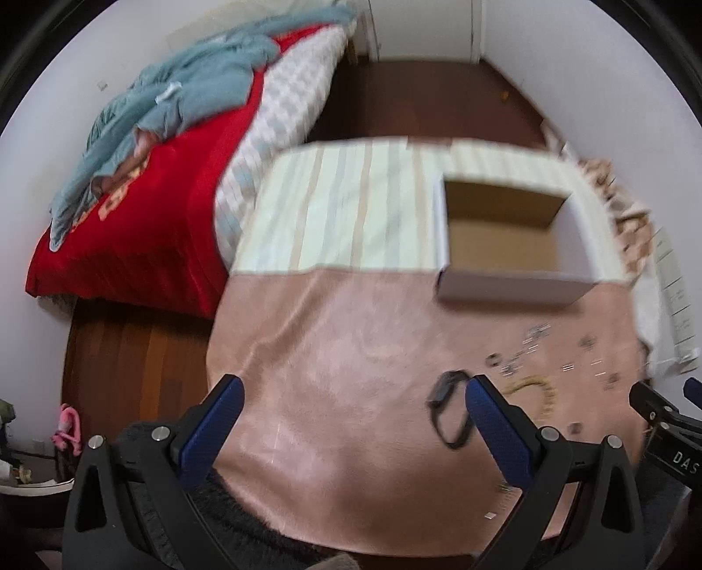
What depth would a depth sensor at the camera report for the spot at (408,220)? 0.320 m
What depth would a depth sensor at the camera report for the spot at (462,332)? 0.259 m
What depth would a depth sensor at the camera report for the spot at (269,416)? 0.252 m
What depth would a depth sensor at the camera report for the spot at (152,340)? 0.840 m
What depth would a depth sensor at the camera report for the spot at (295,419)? 0.248 m
